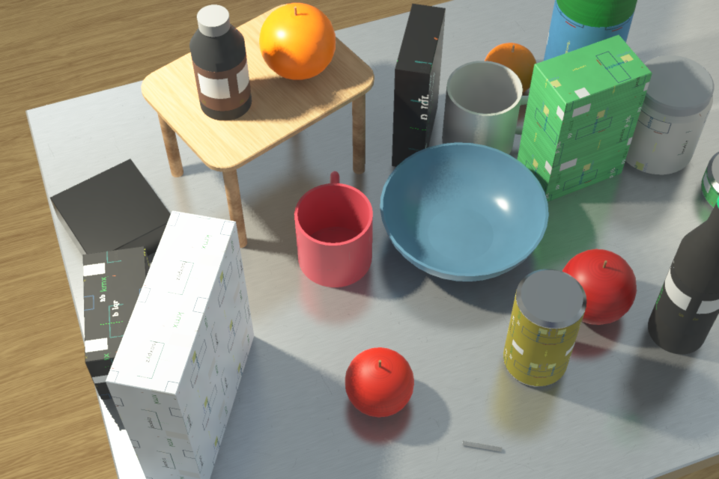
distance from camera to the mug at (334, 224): 1192mm
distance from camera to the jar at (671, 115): 1161mm
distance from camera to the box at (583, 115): 1114mm
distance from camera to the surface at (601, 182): 1236mm
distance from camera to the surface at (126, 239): 1144mm
